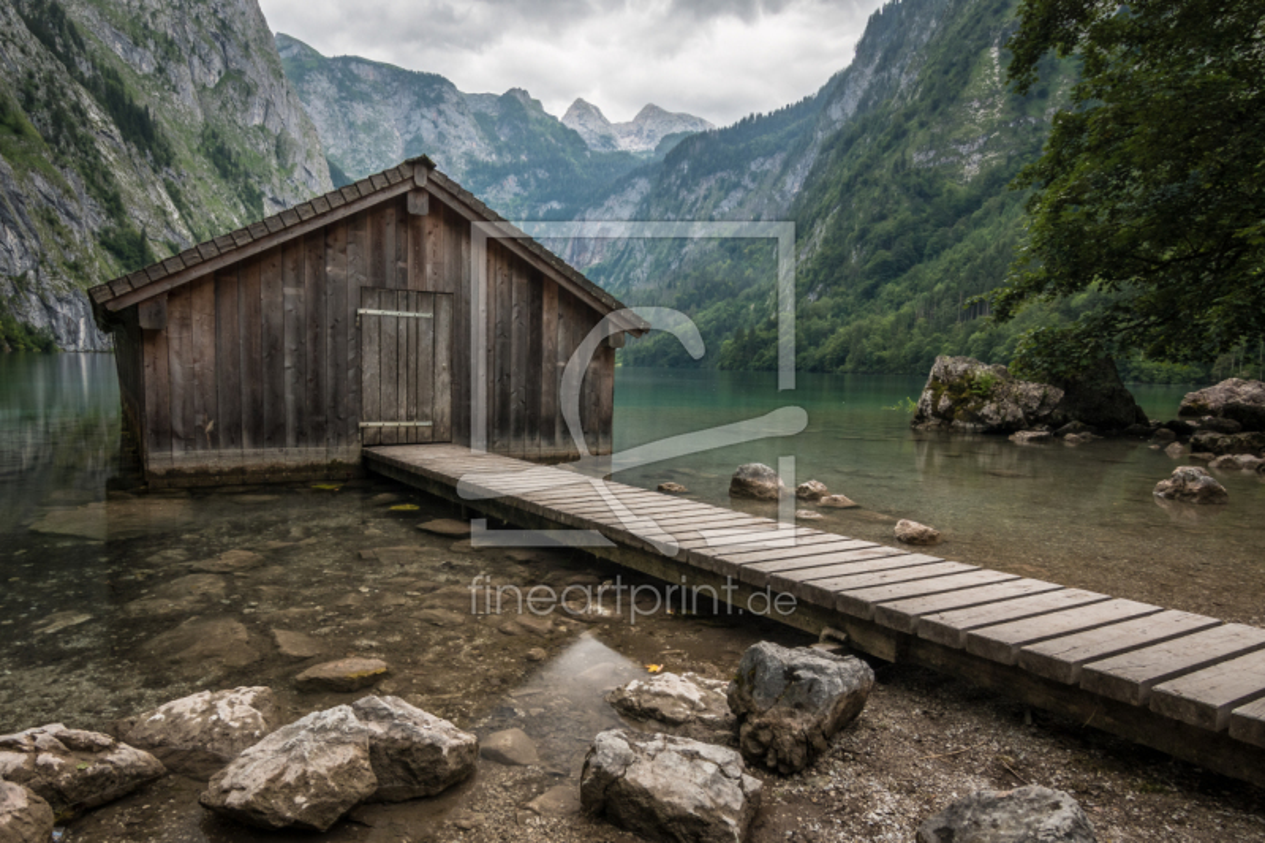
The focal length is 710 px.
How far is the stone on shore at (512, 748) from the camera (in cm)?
320.9
